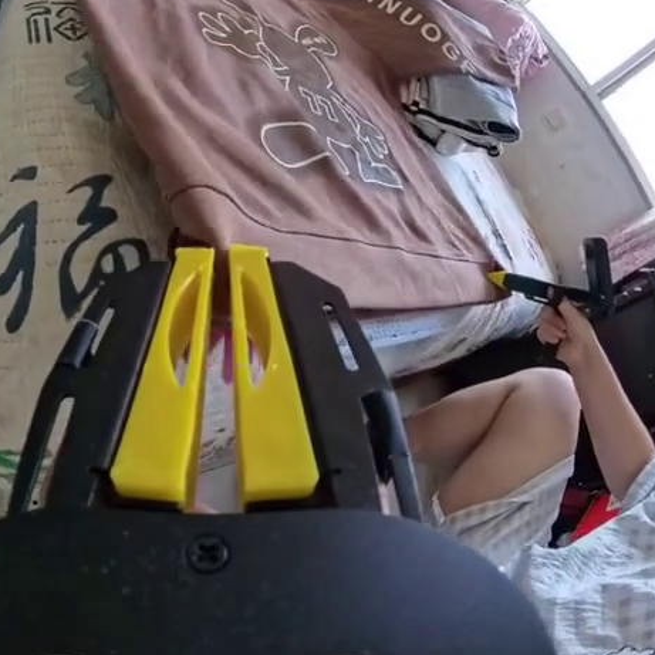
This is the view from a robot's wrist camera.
Who is nearer to the camera, pixel [492, 233] or pixel [463, 513]?
pixel [463, 513]

Pixel [172, 394] and pixel [482, 532]: which is further from the camera?
pixel [482, 532]

depth from camera for pixel [103, 455]
[metres] Number only.
0.063

Which is the more distant of pixel [524, 318] and pixel [453, 404]?
pixel [524, 318]

Estimate the distance that separates pixel [482, 532] and pixel [103, 455]. [metres] Number only.
0.551

